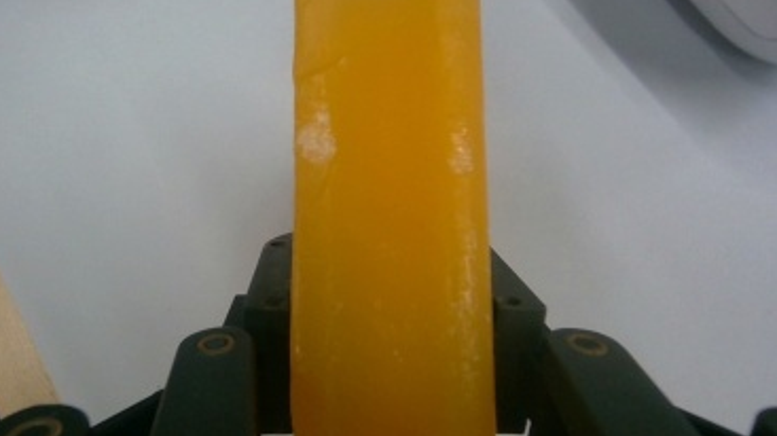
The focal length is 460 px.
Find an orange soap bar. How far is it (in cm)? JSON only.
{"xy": [392, 327], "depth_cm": 7.0}
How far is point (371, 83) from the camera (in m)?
0.07
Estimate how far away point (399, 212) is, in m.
0.07
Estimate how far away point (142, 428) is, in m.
0.07
